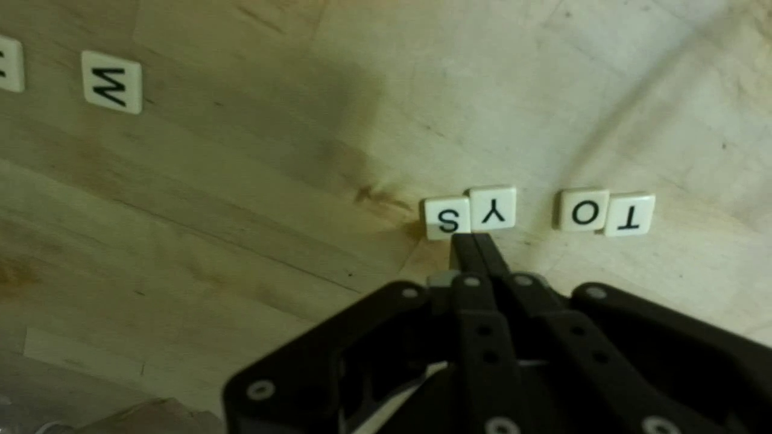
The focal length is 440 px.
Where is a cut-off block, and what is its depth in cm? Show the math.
Position in the image: (10, 64)
Edges: (12, 38), (12, 91)
Apparent span = 91 − 38 = 53 px
Real span ≈ 1.9 cm
Depth = focal length × real span ÷ apparent span = 440 × 1.9 ÷ 53 = 15.8 cm
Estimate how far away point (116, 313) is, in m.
0.220
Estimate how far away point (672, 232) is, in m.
0.192
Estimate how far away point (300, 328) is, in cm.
22.4
